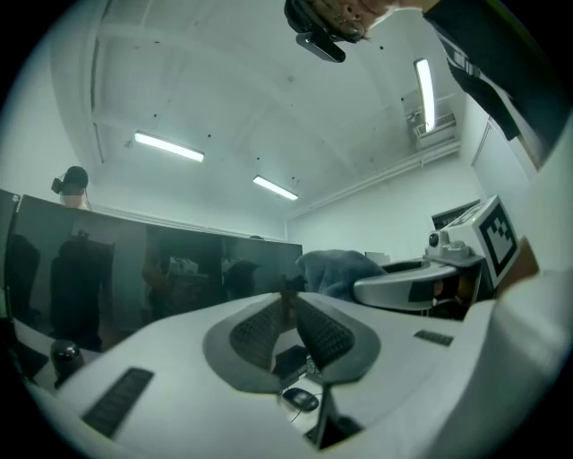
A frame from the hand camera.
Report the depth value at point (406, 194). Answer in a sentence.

As far as I can tell, point (406, 194) is 7.4 feet from the camera.

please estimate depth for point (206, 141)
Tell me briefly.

The range from the camera to point (206, 141) is 6.7 feet.

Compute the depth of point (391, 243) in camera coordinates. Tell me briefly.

The camera is separated from point (391, 243) by 7.7 feet.

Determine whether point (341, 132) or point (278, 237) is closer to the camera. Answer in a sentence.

Point (341, 132) and point (278, 237) differ in depth, and the closer of them is point (341, 132).

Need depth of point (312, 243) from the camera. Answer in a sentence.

Seen from the camera, point (312, 243) lies at a depth of 12.3 feet.

